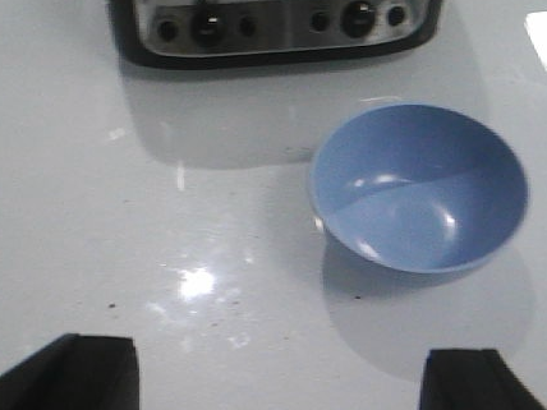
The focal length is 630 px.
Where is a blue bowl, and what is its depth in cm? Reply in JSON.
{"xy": [421, 189], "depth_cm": 43.9}
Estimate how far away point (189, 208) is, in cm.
44.1
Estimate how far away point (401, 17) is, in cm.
48.5
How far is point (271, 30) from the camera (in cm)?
47.9
